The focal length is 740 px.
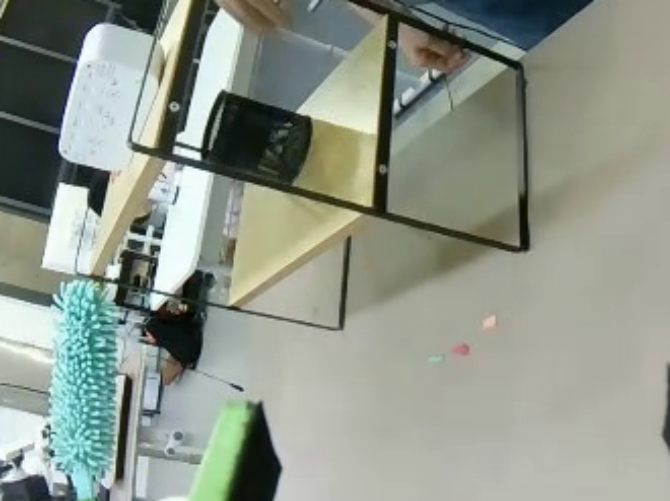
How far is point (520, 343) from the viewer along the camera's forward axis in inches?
24.97

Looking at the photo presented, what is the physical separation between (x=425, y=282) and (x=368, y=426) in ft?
0.639

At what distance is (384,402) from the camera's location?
0.844 meters

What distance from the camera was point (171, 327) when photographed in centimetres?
485.4

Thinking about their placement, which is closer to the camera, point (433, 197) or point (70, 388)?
point (433, 197)

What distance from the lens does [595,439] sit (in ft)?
1.713

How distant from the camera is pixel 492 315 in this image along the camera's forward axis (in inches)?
26.79

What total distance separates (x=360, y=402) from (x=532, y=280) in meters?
0.343

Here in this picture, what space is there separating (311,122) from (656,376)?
44.7 cm

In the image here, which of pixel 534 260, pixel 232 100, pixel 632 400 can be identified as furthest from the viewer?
pixel 232 100

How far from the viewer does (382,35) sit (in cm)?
65.1

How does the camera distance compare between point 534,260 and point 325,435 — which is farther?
point 325,435

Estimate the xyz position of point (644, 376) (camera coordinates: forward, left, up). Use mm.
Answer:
(490, -220, -95)

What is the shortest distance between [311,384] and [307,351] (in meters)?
0.056

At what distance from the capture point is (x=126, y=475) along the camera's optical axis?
2425mm

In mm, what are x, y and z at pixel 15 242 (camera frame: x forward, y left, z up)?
(5576, 2603, 16)

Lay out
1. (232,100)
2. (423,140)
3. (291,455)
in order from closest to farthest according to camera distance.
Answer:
(232,100) → (423,140) → (291,455)

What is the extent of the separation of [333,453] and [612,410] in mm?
501

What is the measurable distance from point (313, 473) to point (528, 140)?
0.561 m

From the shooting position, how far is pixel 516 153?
697 mm

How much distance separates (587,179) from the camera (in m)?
0.589

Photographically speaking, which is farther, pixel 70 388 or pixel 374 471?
pixel 70 388

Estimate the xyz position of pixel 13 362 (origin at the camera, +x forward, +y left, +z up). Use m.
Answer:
(5.517, 2.614, -0.935)
